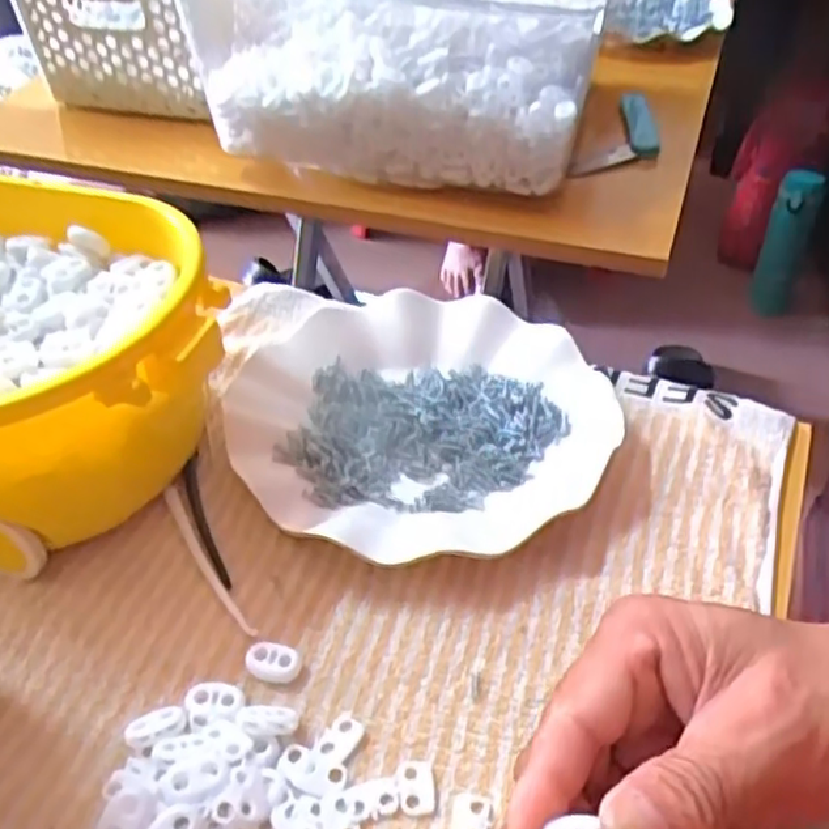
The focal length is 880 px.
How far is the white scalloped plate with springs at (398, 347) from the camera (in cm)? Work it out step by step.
Edge pixels: (222, 424), (623, 424)
Physical size: about 20.4 cm
Apparent size = 623 - 222 = 401 px
Depth = focal length * physical size / apparent size = 880 * 20.4 / 401 = 44.8 cm
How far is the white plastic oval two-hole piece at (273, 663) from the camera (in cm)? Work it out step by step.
Edge pixels: (244, 663), (302, 663)
Physical size: about 2.3 cm
Apparent size = 302 - 244 = 58 px
Depth = focal length * physical size / apparent size = 880 * 2.3 / 58 = 34.9 cm
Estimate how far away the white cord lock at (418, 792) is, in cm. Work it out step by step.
Edge pixels: (416, 760), (416, 817)
Physical size: about 2.0 cm
Apparent size = 817 - 760 = 57 px
Depth = focal length * physical size / apparent size = 880 * 2.0 / 57 = 30.9 cm
